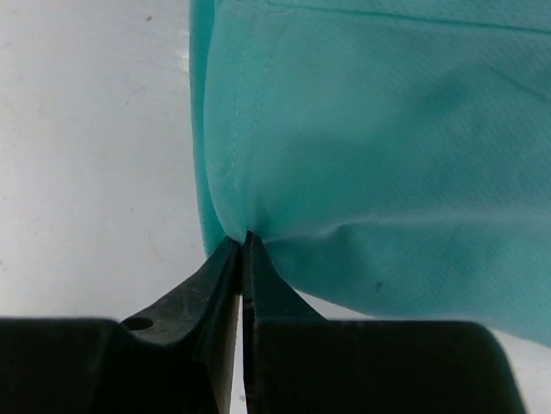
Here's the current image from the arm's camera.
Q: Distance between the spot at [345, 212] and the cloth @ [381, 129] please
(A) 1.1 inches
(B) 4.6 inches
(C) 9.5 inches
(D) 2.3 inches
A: A
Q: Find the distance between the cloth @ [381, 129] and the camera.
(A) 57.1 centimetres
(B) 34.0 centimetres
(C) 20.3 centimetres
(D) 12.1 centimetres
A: D
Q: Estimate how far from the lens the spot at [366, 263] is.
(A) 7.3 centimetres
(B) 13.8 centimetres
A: B
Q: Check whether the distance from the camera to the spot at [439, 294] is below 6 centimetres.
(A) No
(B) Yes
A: A
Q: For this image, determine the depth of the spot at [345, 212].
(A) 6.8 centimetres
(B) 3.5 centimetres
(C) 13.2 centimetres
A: C
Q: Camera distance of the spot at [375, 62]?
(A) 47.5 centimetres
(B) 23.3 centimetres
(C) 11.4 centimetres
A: C
